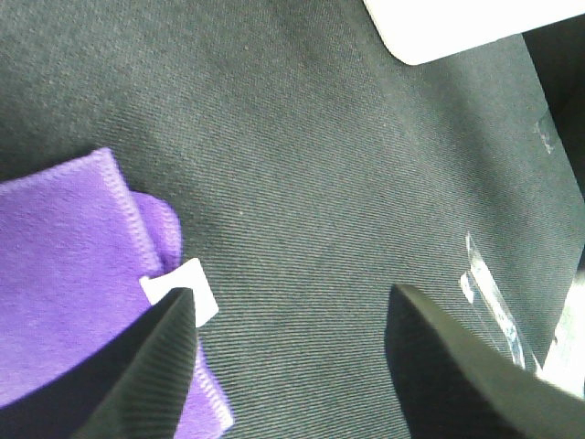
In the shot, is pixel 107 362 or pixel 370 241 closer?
pixel 107 362

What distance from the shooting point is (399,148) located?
1.081 ft

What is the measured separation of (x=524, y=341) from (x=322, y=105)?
295mm

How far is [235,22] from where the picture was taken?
249mm

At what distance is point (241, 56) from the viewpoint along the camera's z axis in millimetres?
249

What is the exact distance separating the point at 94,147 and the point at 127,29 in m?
0.059

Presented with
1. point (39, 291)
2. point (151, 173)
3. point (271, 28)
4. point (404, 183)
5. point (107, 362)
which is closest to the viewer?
point (107, 362)

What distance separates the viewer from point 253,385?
232 mm

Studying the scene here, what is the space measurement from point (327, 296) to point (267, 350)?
2.04 inches

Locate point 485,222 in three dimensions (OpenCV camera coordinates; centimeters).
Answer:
(16.9, 2.0, 39.4)

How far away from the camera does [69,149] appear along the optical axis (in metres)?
0.188

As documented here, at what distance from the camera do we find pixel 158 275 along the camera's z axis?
199 millimetres

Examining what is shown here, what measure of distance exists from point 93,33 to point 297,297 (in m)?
0.167

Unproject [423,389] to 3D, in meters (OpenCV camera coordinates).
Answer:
(0.028, 0.040, 0.095)

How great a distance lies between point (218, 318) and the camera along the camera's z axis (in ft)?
0.732

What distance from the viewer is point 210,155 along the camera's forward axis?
22.9 cm

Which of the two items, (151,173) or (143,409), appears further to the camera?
(151,173)
